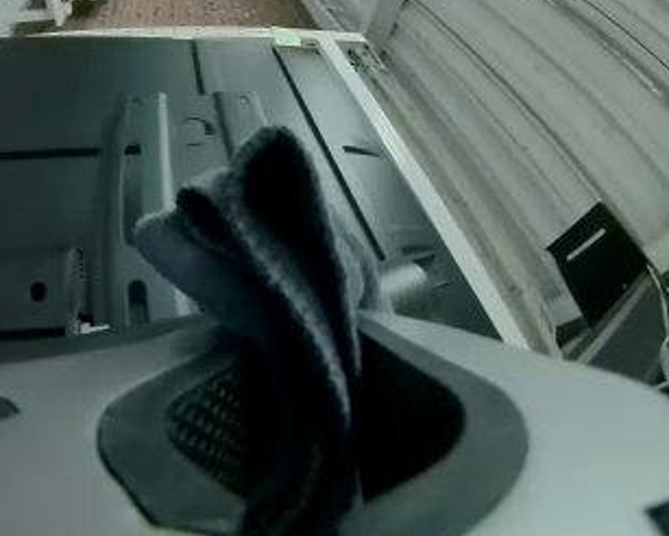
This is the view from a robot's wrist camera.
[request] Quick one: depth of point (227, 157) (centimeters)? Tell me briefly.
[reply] Maybe 21.6 cm.
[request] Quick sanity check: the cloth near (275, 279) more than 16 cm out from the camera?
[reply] No
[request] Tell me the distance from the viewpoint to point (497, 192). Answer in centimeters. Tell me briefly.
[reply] Roughly 165.8 cm.
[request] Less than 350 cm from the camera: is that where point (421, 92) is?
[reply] Yes
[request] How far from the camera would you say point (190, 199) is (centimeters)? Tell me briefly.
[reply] Looks like 7.8 cm.
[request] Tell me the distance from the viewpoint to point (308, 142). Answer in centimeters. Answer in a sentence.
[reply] That's 38.2 cm.
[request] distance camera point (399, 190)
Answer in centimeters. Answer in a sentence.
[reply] It's roughly 42.1 cm from the lens.
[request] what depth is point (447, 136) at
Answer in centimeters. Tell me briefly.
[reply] About 184.9 cm from the camera.
